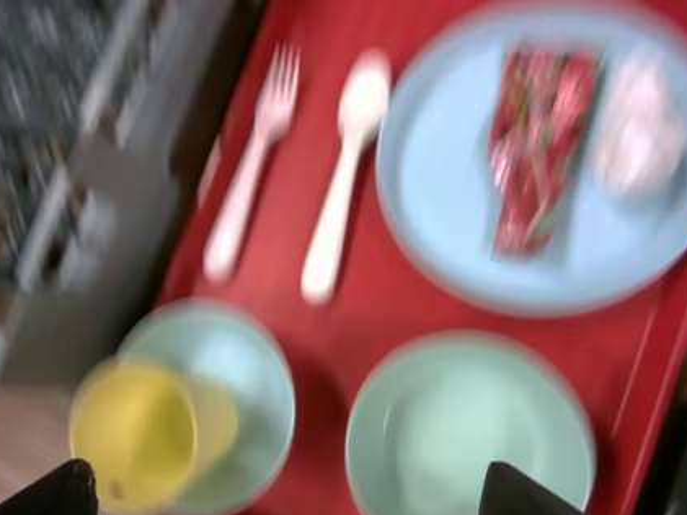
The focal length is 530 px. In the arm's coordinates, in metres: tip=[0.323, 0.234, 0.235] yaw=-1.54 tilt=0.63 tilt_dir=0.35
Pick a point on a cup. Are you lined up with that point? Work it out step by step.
Cup: at (152, 416)
Where the gripper would land if lowered vertically: (373, 415)
Offset right in the picture ~ -0.117 m
Offset up in the picture ~ 0.000 m
Picture right, in the arm's axes = (cos(yaw), sin(yaw)) = (cos(-1.54), sin(-1.54)) = (0.031, -1.000)
Picture up, in the arm's axes = (-sin(yaw), cos(yaw)) = (1.000, 0.031)
Move = offset right * picture right + offset up * picture up = -0.117 * (0.031, -1.000) + 0.000 * (1.000, 0.031) = (-0.004, 0.117) m
Target = tip + move = (0.323, 0.234) + (-0.004, 0.117) = (0.319, 0.351) m
Length of the move = sqrt((-0.004)**2 + 0.117**2) = 0.117 m
Lined up (within 0.02 m)? 0.117 >= 0.02, so no
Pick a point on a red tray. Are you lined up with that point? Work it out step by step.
Red tray: at (616, 349)
Where the gripper would land if lowered vertically: (373, 415)
Offset right in the picture ~ 0.135 m
Offset up in the picture ~ 0.037 m
Picture right, in the arm's axes = (cos(yaw), sin(yaw)) = (cos(-1.54), sin(-1.54)) = (0.031, -1.000)
Picture up, in the arm's axes = (-sin(yaw), cos(yaw)) = (1.000, 0.031)
Move = offset right * picture right + offset up * picture up = 0.135 * (0.031, -1.000) + 0.037 * (1.000, 0.031) = (0.041, -0.134) m
Target = tip + move = (0.323, 0.234) + (0.041, -0.134) = (0.364, 0.100) m
Length of the move = sqrt(0.041**2 + (-0.134)**2) = 0.140 m
Lined up (within 0.02 m)? 0.140 >= 0.02, so no
